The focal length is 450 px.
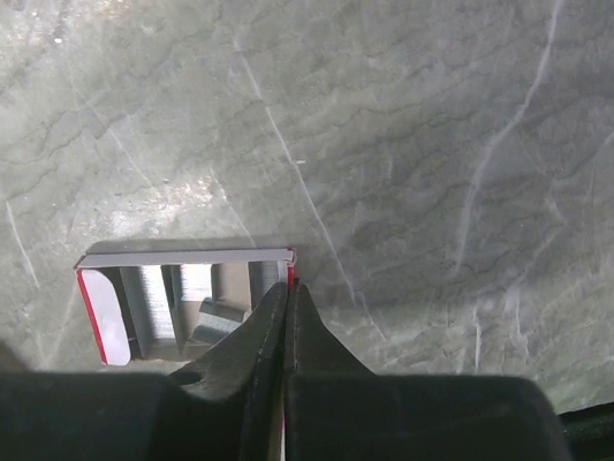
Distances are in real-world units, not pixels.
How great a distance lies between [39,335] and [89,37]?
0.105m

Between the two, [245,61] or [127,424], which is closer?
[127,424]

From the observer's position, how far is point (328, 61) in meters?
0.120

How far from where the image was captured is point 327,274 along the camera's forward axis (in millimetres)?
148

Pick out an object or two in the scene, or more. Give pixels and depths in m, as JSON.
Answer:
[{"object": "staples", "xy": [153, 309], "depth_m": 0.151}, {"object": "little tray", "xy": [183, 259], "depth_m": 0.142}]

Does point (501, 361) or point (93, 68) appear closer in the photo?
point (93, 68)

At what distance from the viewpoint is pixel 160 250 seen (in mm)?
145

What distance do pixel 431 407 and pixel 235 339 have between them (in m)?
0.069

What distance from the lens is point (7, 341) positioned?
0.161 meters

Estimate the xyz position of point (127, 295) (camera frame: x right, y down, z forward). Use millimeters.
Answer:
(-58, 21, 144)

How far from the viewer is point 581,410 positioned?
176mm

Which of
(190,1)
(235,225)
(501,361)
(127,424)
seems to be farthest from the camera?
(501,361)

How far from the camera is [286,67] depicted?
0.121 metres

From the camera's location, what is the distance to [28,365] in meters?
0.165

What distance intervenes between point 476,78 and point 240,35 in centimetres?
6.4

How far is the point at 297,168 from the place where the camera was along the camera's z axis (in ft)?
0.435

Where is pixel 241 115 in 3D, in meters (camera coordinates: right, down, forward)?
(-0.018, -0.032, 0.126)

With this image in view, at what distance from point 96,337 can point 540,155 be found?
0.492ft
